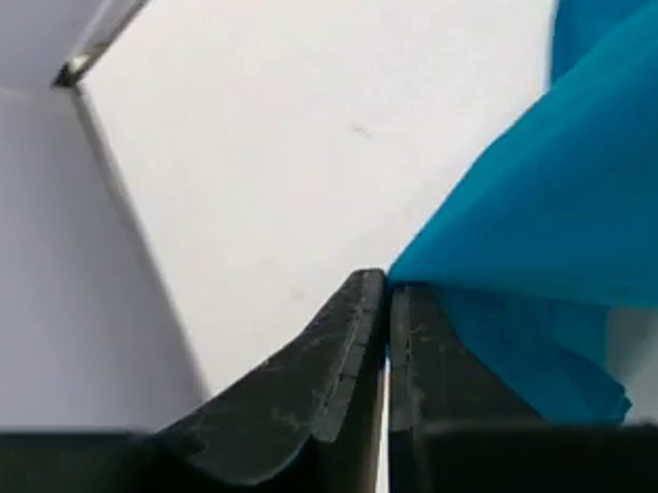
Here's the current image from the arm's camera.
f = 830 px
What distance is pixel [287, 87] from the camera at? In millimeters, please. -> 516 mm
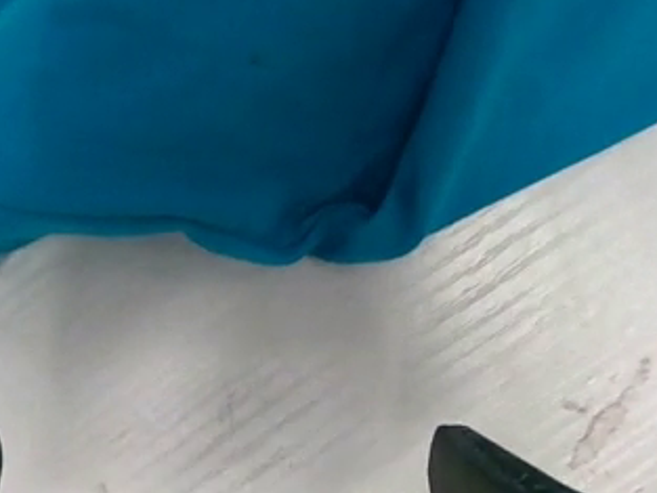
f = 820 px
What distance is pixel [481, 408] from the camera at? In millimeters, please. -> 179 mm
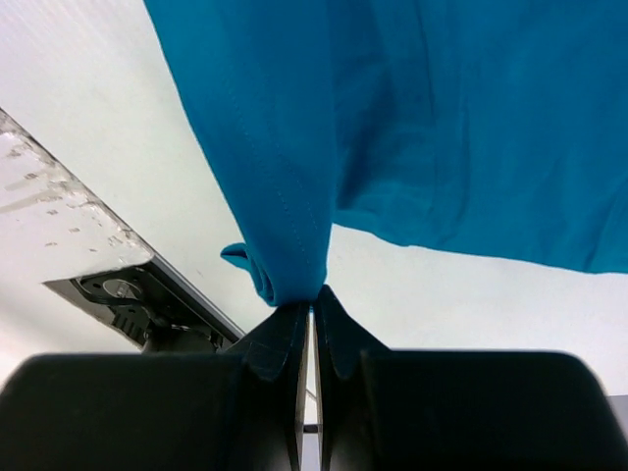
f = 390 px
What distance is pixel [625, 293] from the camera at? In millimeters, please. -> 270 mm
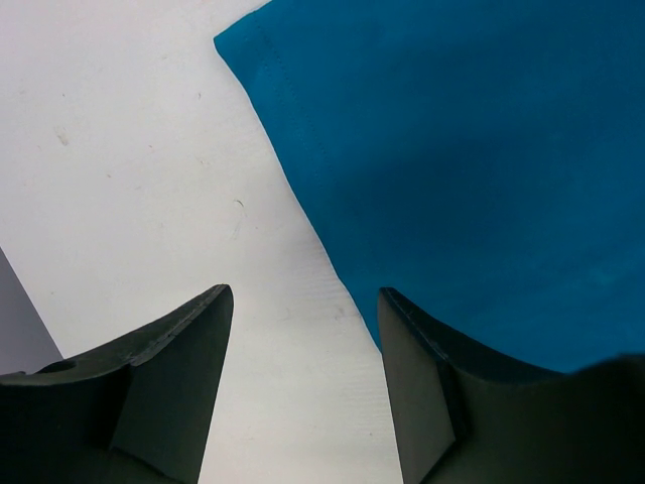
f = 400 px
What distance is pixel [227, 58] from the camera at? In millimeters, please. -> 173 mm
